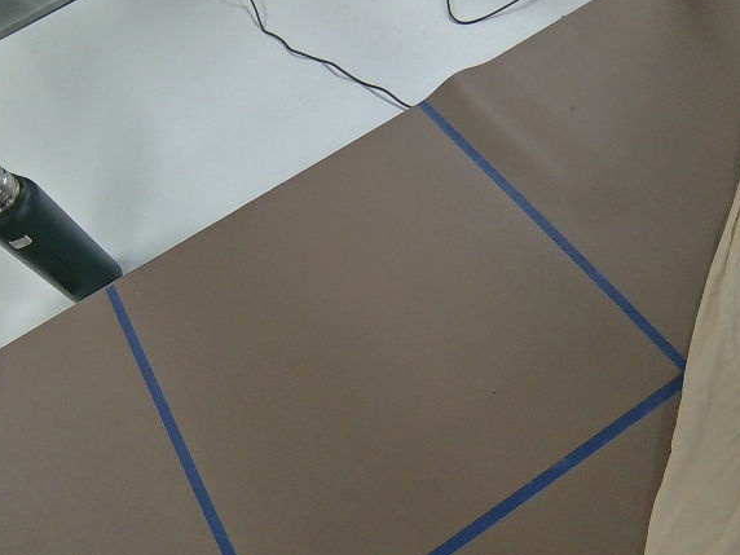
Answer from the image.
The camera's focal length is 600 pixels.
Prompt: does the spot at <251, 22> sit closer to the lens than the black bottle @ <39, 239> does
Return JSON.
Response: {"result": false}

Prompt: Need depth of the spot at <146, 8> from the camera. Report lengths in cm. Round it. Return JSON.
Response: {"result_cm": 103}

Prompt: how far away is the spot at <3, 450> from the camera in this shot
Report lengths in cm. Round it. Return JSON.
Response: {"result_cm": 56}

Prompt: Depth to the spot at <701, 174>, please. Report lengths in cm. Round it. Return JSON.
Response: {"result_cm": 60}

Prompt: Is the spot at <576, 338> out past 100 cm from the camera? Return JSON.
Response: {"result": false}

Prompt: Please tell me the depth of the spot at <440, 49> as seen from the camera. Report lengths in cm. Round it. Return JSON.
Response: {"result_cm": 88}

